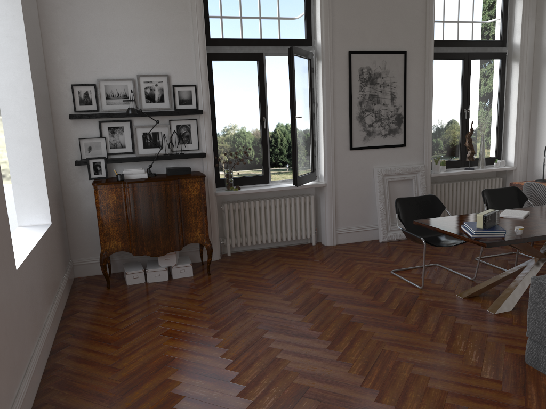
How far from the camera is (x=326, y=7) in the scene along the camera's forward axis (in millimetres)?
6125

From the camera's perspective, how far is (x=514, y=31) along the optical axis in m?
7.24

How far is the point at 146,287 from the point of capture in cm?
532

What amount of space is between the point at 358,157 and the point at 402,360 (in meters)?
3.69

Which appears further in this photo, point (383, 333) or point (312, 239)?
point (312, 239)

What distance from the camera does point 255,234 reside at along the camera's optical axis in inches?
262

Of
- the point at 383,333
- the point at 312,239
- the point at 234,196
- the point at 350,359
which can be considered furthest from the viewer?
the point at 312,239

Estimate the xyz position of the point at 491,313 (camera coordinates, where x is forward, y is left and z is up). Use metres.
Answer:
(4.23, -1.96, -0.88)

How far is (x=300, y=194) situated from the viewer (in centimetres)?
691

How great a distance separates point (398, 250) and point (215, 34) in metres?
3.71

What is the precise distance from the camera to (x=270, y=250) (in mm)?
6637

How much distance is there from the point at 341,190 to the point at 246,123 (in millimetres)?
1632

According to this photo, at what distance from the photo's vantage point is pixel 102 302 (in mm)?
4922

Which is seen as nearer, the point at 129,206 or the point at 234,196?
the point at 129,206

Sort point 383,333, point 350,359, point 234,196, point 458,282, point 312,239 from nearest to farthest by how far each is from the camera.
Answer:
point 350,359
point 383,333
point 458,282
point 234,196
point 312,239

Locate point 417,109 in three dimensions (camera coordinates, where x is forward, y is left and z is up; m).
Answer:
(6.81, -2.08, 1.51)

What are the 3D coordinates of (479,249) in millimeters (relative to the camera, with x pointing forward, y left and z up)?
(6234, -2718, -458)

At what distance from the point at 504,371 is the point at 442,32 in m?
5.42

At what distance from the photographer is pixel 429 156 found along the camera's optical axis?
6.97 meters

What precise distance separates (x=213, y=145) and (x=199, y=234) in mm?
1387

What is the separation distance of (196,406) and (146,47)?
13.9ft

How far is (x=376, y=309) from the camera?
4.43 meters

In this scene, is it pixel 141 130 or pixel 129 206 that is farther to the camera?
pixel 141 130
